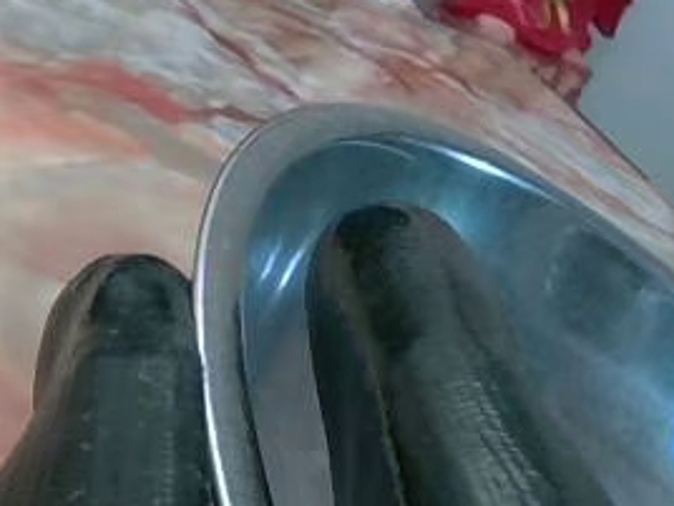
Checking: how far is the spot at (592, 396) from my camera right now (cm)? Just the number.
20.8
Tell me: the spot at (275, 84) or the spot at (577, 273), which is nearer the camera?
spot at (577, 273)
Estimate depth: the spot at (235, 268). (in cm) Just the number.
10.4
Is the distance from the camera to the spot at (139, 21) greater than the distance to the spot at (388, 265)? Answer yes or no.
yes
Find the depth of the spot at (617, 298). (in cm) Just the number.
21.2
